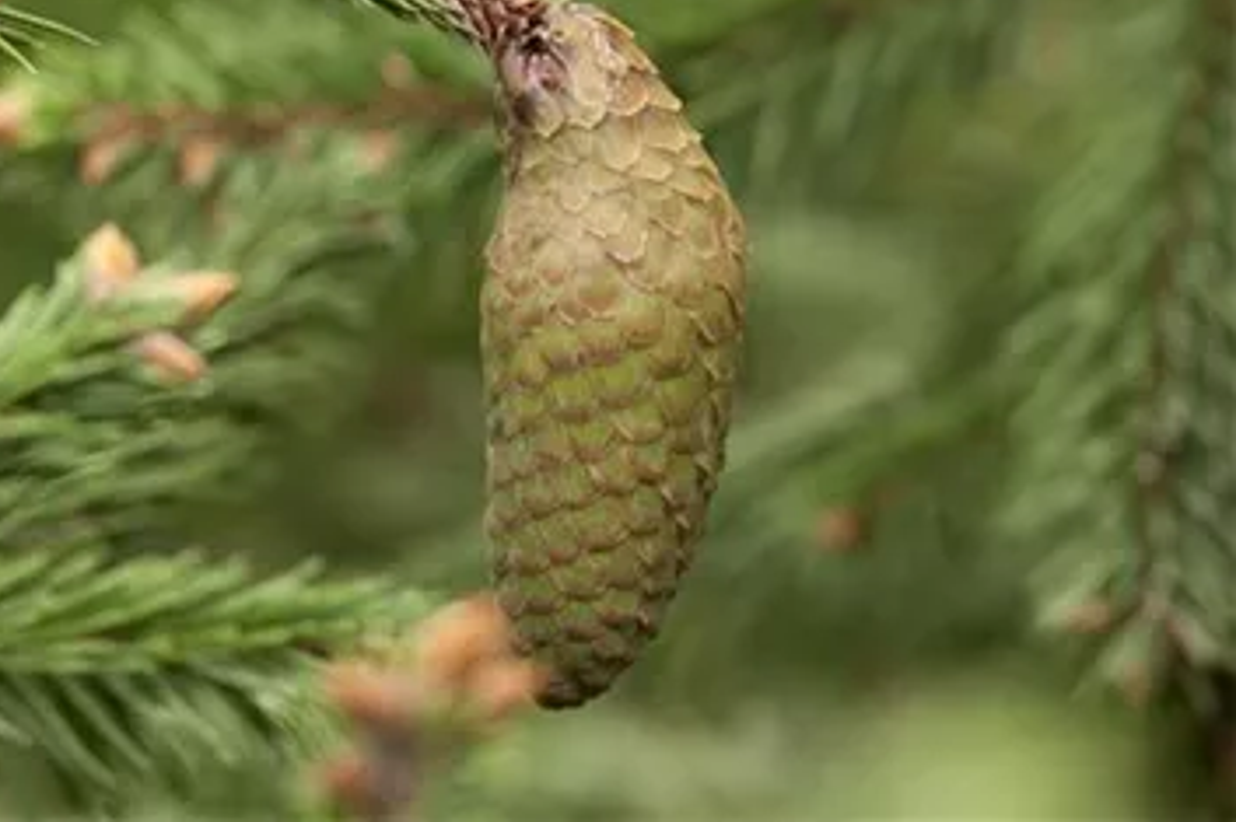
- distance from camera to the spruce cone at (x=603, y=348)?
- I'd say 55.6 centimeters.
- the spot at pixel (x=236, y=225) further than 110 centimeters from cam
- No.
- How far does the camera sit from the spot at pixel (x=1094, y=393)?
- Roughly 79.5 centimeters.
